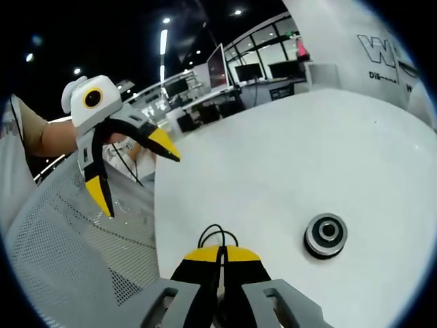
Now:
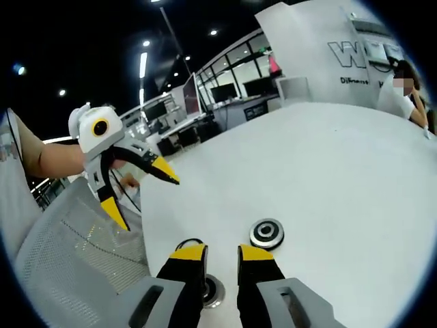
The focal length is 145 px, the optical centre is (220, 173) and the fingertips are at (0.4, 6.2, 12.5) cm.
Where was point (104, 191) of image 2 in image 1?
[91, 169]
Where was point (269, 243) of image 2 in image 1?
[330, 249]
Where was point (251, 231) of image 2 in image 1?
[309, 230]
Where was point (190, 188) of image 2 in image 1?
[207, 167]
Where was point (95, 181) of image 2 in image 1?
[85, 157]
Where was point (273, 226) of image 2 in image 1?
[337, 226]
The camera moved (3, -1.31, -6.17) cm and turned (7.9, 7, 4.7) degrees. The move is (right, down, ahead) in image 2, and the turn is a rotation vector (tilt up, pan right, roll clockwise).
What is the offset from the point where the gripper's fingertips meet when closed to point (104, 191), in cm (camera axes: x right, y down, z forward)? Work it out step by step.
Same point in image 1: (91, 169)
Lens distortion: too large to triangulate
Depth by eye ≈ 14.3 cm
Right of the camera ≈ -15.0 cm
Down from the camera ≈ 2.4 cm
From the fingertips = (right, down, depth) - fingertips = (-15.0, 2.4, 14.3) - (0.4, 6.2, 12.5) = (-15.4, -3.8, 1.8) cm
Between the fingers? no
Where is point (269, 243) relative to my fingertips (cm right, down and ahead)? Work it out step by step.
Same point in image 1: (330, 249)
Lens distortion: too large to triangulate
Depth by eye ≈ 14.1 cm
Right of the camera ≈ 5.4 cm
Down from the camera ≈ 7.7 cm
From the fingertips = (right, down, depth) - fingertips = (5.4, 7.7, 14.1) - (0.4, 6.2, 12.5) = (5.0, 1.5, 1.6) cm
Between the fingers? no
